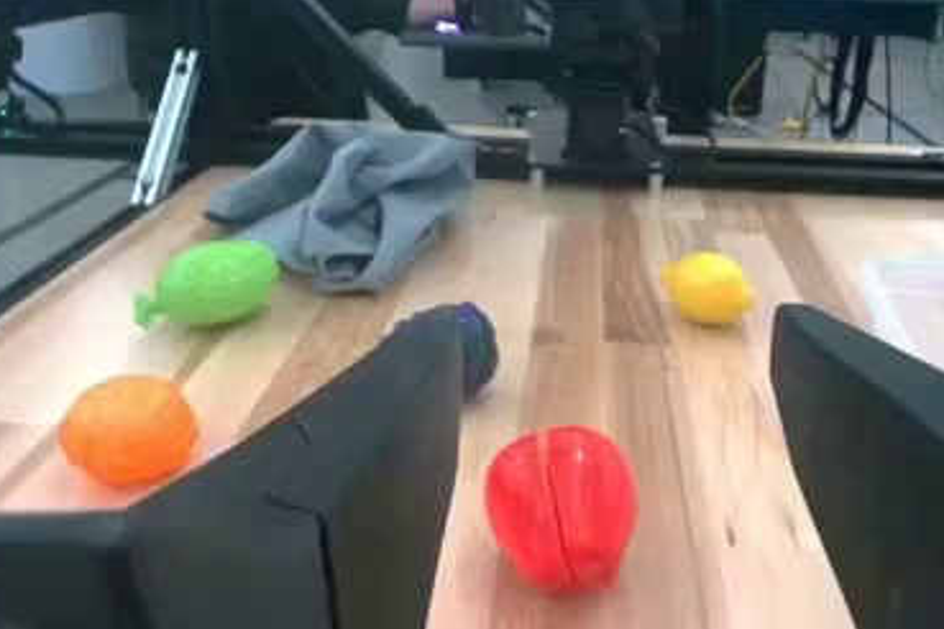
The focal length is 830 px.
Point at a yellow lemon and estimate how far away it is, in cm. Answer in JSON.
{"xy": [704, 279], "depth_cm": 50.0}
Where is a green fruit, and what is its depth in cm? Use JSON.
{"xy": [216, 282], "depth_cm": 47.6}
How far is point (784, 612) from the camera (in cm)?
30.7
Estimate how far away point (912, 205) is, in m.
0.74
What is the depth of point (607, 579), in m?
0.30
